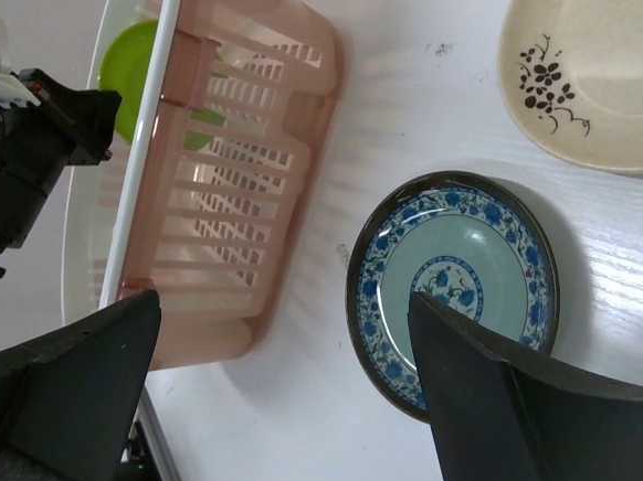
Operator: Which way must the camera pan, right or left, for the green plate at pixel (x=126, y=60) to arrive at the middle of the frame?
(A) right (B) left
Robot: B
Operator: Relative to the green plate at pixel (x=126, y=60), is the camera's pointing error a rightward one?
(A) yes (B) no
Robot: A
